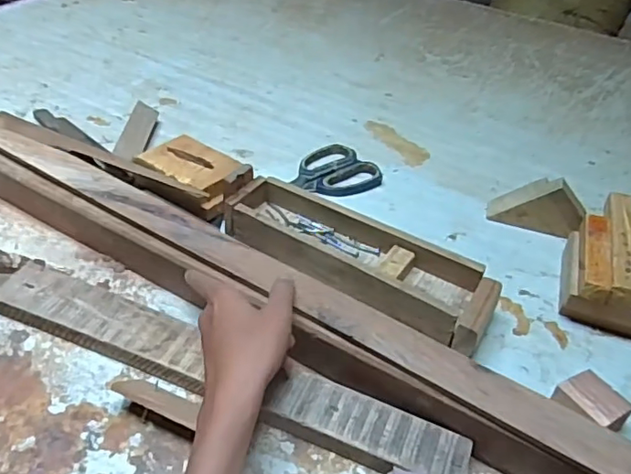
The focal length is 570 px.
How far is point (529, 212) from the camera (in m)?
0.604
